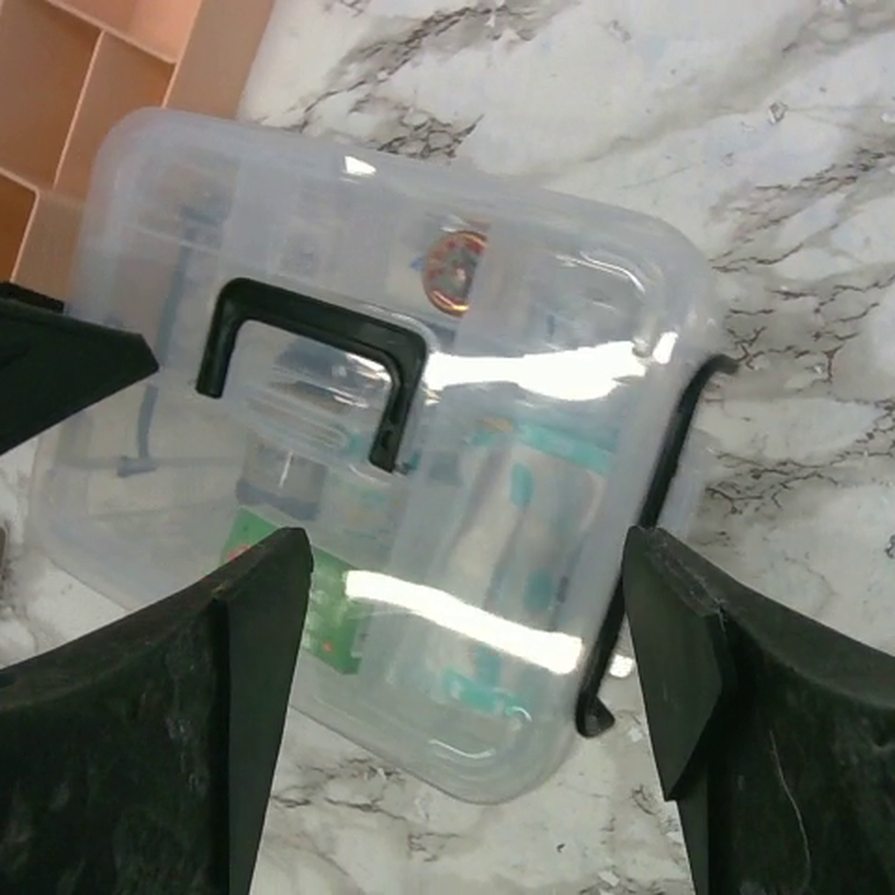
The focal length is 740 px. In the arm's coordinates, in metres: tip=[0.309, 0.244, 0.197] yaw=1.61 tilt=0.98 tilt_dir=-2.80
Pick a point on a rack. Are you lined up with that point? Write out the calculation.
Rack: at (69, 112)
Spot straight below the gripper: (544, 526)
Error right in the picture ≈ -0.286 m
Error up in the picture ≈ 0.204 m
Picture right, in the arm's axes = (cos(yaw), sin(yaw)) = (cos(1.61), sin(1.61)) = (-0.039, 0.999)
Picture up, in the arm's axes = (-sin(yaw), cos(yaw)) = (-0.999, -0.039)
Move = error right × picture right + error up × picture up = -0.286 × (-0.039, 0.999) + 0.204 × (-0.999, -0.039) = (-0.193, -0.294) m
Target = tip + move = (0.309, 0.244) + (-0.193, -0.294) = (0.116, -0.050) m
Length of the move = √((-0.193)² + (-0.294)²) = 0.352 m
Lined up (within 0.02 m)? 0.352 ≥ 0.02, so no
